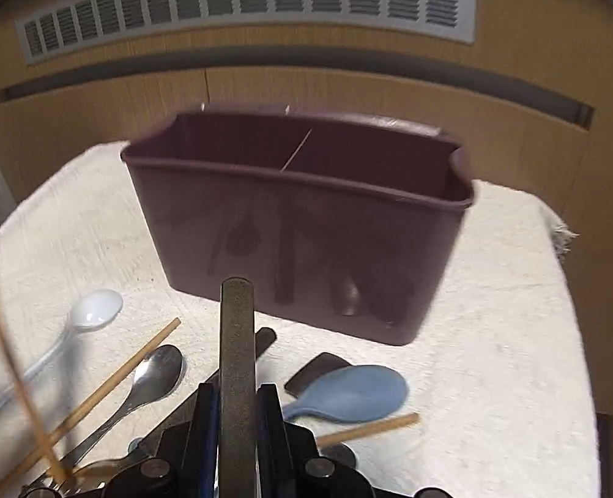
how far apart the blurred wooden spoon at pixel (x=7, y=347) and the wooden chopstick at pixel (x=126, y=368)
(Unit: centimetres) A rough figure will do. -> Roughly 10 centimetres.
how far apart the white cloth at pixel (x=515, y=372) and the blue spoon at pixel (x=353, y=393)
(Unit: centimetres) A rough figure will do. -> Roughly 12 centimetres.
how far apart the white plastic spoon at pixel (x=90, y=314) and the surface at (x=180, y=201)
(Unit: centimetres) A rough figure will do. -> Roughly 12 centimetres.
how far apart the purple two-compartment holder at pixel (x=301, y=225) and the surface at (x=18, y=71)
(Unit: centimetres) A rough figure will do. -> Roughly 57 centimetres.
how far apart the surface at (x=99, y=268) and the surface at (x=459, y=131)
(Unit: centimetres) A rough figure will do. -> Roughly 38 centimetres.
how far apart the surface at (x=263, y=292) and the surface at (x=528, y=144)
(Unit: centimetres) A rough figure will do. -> Roughly 34 centimetres.
